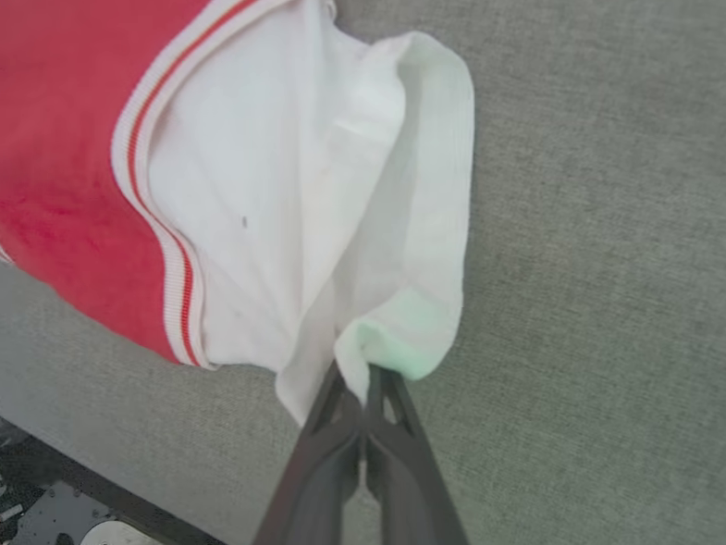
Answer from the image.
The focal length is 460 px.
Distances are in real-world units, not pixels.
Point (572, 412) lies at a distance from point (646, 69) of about 10.8cm.
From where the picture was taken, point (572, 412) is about 13.8cm away.
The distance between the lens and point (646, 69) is 14.5cm.
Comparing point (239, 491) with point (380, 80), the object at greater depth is point (239, 491).
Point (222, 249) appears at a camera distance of 15.1cm.
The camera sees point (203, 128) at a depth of 14.9cm.
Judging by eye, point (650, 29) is 14.6cm from the camera.
